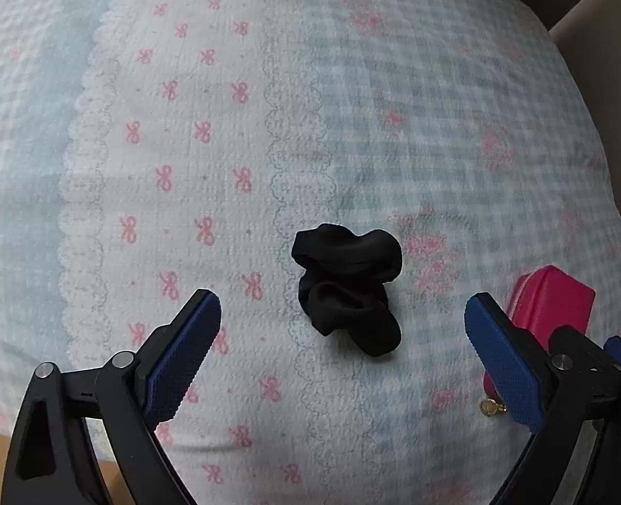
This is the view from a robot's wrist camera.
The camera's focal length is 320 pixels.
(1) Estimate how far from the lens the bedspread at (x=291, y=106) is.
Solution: 19.2 centimeters.
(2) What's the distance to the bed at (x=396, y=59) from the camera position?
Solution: 21.3 centimeters.
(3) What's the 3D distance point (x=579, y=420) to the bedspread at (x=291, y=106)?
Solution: 21.1 centimeters.
